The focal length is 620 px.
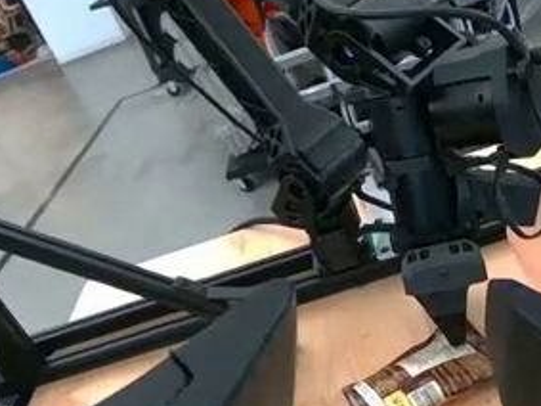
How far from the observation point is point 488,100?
39.4 centimetres

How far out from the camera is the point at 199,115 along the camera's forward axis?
397.8cm

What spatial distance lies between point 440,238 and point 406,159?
0.216 feet

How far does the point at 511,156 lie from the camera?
0.41 meters

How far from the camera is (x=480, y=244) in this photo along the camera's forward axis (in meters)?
0.59

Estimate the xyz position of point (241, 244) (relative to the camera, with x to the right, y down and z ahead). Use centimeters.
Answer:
(-3.3, 5.0, 76.3)

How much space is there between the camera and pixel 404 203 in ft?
1.51

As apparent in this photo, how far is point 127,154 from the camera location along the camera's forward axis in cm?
387.7

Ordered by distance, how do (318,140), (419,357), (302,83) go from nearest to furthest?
(419,357) → (318,140) → (302,83)

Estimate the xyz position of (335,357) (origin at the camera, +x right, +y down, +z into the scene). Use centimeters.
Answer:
(5.8, 13.6, 54.3)

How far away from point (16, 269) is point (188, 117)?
1511 millimetres

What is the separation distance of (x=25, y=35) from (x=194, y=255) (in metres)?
5.23

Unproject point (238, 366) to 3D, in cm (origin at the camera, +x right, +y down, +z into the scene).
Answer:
(-0.4, 1.9, 7.2)

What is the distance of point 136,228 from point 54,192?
1.04m

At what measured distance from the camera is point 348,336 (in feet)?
1.83

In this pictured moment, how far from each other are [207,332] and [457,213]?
0.40 m

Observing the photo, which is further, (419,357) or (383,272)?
(383,272)

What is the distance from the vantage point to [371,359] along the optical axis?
0.52 m

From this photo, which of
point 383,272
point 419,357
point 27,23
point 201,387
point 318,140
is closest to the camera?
point 201,387

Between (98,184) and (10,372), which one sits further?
(98,184)

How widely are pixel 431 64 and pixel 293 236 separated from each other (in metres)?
0.35

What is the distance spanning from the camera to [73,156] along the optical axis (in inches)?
160.97

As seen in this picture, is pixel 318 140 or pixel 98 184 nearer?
pixel 318 140
